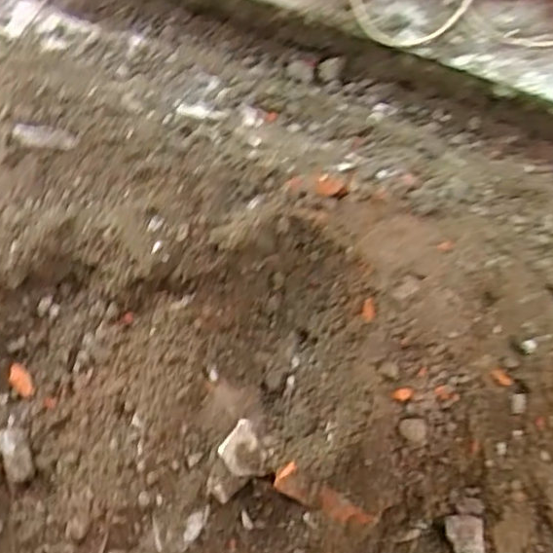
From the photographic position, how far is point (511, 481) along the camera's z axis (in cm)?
96.8

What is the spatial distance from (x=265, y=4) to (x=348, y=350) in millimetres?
903

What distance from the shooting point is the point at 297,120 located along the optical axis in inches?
50.85

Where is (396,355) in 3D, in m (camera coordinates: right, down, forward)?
(0.156, 0.102, 0.908)

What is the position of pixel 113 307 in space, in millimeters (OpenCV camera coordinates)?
(-231, 43, 956)

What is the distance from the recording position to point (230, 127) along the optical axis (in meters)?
1.197

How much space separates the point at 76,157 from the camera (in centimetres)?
99.5

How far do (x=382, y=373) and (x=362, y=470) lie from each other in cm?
12.3

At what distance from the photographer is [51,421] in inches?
36.66

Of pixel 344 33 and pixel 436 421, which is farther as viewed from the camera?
pixel 344 33

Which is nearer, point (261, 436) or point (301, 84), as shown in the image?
point (261, 436)

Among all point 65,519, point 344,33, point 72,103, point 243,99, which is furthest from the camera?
point 344,33

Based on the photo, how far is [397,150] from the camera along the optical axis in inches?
50.15

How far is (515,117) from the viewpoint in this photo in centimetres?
145.6

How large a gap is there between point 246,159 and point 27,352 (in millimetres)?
450

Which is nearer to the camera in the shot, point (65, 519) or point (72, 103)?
point (65, 519)

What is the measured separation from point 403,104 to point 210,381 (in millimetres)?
889

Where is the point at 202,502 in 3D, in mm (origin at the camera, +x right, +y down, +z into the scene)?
(-94, 285, 887)

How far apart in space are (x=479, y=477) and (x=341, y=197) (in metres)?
0.428

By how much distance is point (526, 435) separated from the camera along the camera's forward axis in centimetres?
97.0

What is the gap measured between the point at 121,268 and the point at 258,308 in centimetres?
20.0

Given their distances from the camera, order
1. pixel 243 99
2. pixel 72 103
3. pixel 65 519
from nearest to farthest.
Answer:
pixel 65 519, pixel 72 103, pixel 243 99

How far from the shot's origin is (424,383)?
0.901 metres
